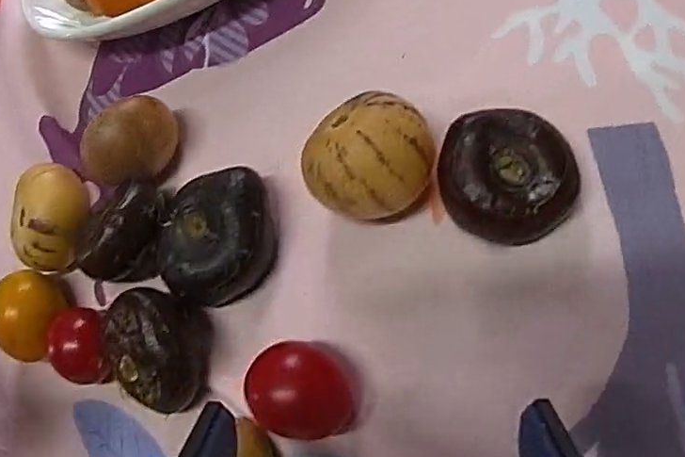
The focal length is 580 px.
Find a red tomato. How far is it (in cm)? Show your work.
Pixel: (300, 391)
Edges: (302, 341), (302, 441)
Apparent span = 441 - 341 = 100 px
Actual span ≈ 3.0 cm
Depth = focal length × actual span / apparent span = 580 × 3.0 / 100 = 17.4 cm
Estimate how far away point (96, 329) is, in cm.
19.7
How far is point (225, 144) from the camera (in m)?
0.224
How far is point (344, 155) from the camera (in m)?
0.164
